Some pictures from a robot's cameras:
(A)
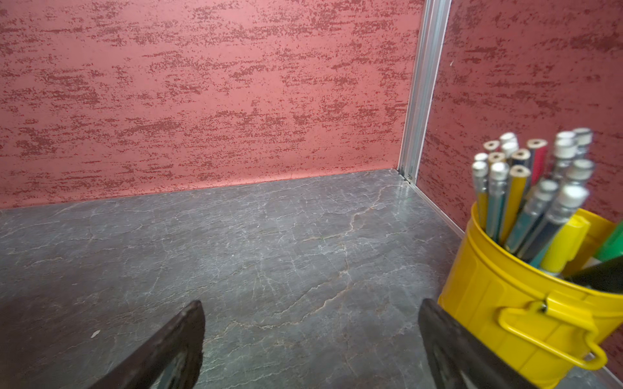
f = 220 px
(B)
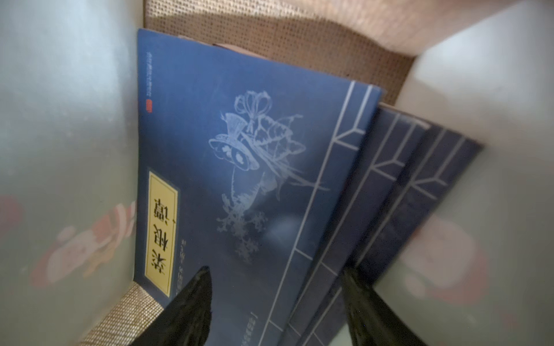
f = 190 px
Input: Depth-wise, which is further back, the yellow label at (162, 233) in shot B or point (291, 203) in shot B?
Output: the yellow label at (162, 233) in shot B
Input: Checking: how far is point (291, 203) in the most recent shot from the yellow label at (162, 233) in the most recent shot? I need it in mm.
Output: 115 mm
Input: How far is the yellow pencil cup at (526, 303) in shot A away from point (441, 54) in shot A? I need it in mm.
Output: 394 mm
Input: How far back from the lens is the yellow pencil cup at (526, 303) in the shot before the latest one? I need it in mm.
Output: 130 mm
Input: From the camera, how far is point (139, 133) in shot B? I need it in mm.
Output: 132 mm
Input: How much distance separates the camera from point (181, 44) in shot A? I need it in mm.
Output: 371 mm
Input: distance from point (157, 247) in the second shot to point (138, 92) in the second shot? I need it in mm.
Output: 110 mm
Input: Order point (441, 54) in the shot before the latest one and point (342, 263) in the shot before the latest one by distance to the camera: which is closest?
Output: point (342, 263) in the shot before the latest one
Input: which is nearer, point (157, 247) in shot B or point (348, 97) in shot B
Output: point (348, 97) in shot B
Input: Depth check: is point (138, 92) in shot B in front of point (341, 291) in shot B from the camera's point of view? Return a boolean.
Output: false
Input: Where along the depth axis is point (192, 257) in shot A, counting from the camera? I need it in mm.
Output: 309 mm
